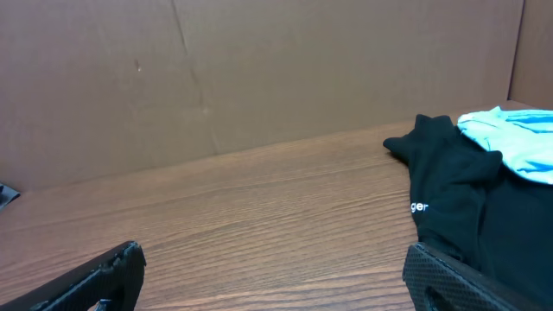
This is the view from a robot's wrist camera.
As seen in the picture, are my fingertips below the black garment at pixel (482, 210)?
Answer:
yes
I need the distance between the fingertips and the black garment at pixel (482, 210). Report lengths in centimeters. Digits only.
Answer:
32.6
